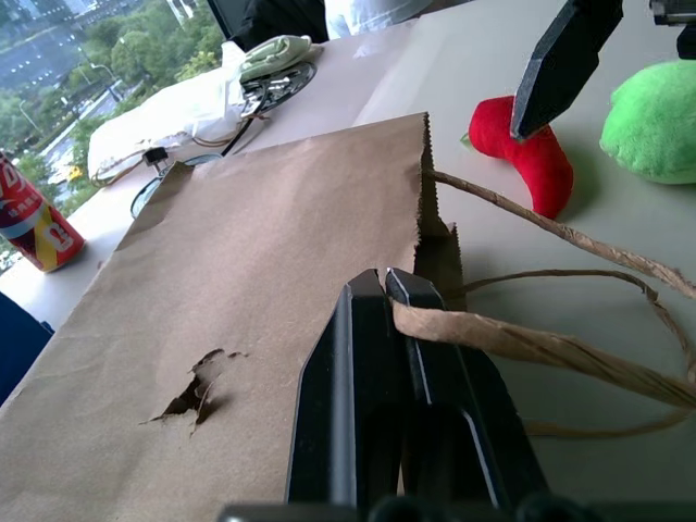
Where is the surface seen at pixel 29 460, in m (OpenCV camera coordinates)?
(-0.098, 0.061, 0.129)

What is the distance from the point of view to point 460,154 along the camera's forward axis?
1.043 feet

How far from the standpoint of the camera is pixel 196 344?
0.14 meters

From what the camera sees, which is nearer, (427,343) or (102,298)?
(427,343)

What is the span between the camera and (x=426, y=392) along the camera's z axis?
0.06m

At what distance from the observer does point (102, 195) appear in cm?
62.5

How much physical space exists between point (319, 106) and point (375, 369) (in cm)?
49.6

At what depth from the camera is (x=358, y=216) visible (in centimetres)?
15.4

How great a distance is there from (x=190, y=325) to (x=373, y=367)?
10.9 cm

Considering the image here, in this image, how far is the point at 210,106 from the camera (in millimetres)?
586

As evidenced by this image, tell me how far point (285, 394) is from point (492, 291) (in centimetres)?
13.7

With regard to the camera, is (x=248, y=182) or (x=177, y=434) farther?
(x=248, y=182)

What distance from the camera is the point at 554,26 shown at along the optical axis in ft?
0.56

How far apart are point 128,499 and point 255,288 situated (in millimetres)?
72

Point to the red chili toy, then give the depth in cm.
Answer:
(526, 153), 26.1 cm

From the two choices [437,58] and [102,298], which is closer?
[102,298]

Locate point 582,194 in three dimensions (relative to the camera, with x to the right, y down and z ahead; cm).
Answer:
(13.4, -4.0, 24.4)

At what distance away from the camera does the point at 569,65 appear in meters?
0.17
